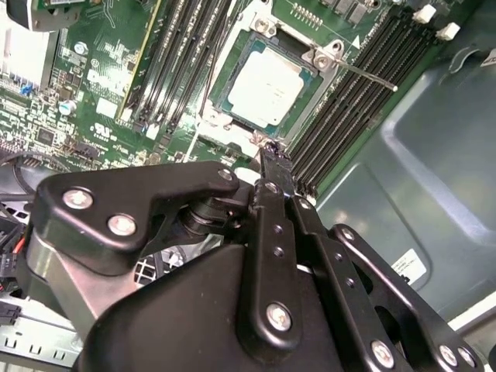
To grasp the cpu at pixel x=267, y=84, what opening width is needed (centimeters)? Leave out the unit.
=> 4.3
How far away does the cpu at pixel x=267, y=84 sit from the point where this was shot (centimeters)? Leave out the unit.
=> 20.8
